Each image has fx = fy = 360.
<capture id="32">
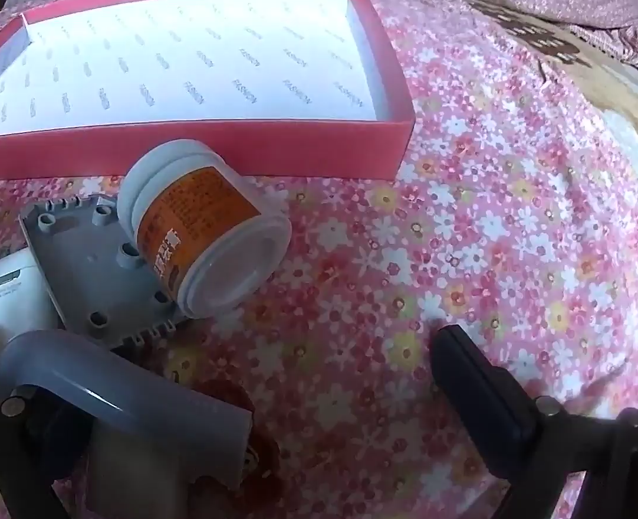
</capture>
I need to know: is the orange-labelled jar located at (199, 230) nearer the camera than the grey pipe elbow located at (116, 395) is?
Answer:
Nope
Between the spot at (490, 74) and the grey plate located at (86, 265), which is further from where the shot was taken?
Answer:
Of the grey plate located at (86, 265) and the spot at (490, 74), the one with the larger depth is the spot at (490, 74).
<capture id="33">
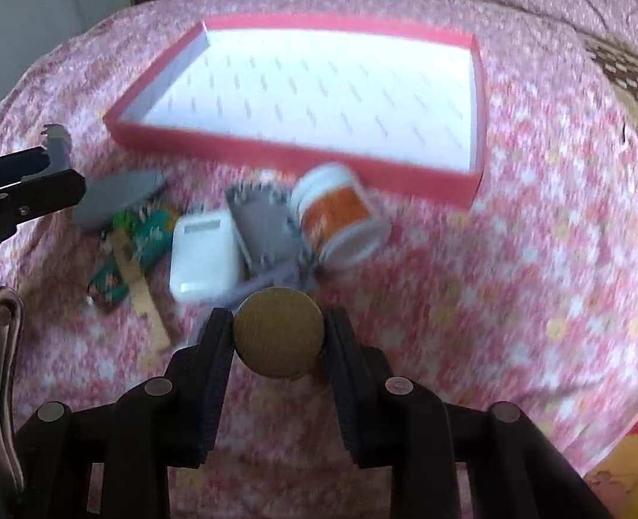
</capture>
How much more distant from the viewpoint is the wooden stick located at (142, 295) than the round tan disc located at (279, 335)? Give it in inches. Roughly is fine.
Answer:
From the camera, the wooden stick located at (142, 295) is more distant than the round tan disc located at (279, 335) by 3 in.
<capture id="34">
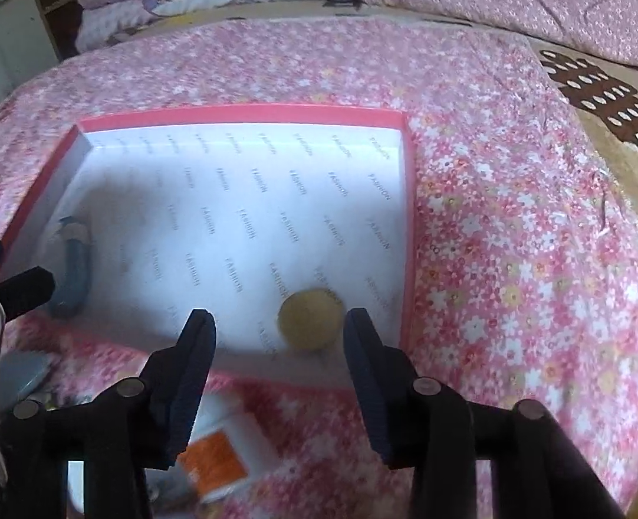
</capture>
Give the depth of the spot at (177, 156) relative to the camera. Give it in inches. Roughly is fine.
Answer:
The spot at (177, 156) is at a depth of 10 in.
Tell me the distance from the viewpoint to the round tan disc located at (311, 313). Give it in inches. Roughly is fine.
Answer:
As far as I can tell, the round tan disc located at (311, 313) is 7 in from the camera.
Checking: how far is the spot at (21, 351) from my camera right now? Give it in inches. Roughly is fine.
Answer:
The spot at (21, 351) is at a depth of 7 in.
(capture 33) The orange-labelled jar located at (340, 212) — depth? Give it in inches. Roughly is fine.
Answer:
The distance from the camera to the orange-labelled jar located at (340, 212) comes out to 7 in.
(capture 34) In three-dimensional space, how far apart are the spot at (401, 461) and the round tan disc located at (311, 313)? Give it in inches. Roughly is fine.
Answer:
distance from the spot at (401, 461) to the round tan disc located at (311, 313) is roughly 5 in
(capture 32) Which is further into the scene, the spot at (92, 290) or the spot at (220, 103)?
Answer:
Looking at the spot at (92, 290) and the spot at (220, 103), the one further back is the spot at (220, 103).
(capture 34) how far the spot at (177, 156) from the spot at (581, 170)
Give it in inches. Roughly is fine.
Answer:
The distance of the spot at (177, 156) from the spot at (581, 170) is about 13 in.
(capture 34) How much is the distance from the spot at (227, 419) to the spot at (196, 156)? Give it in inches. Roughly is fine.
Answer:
The spot at (227, 419) and the spot at (196, 156) sit about 8 in from each other.
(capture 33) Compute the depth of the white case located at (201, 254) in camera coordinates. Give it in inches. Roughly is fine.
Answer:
The camera sees the white case located at (201, 254) at a depth of 7 in.
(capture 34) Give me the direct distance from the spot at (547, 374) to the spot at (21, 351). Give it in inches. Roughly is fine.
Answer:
A string stretched from the spot at (547, 374) to the spot at (21, 351) would measure 12 in.
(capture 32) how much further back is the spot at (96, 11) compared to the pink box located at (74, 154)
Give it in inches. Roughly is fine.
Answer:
The spot at (96, 11) is farther from the camera than the pink box located at (74, 154) by 3 in.
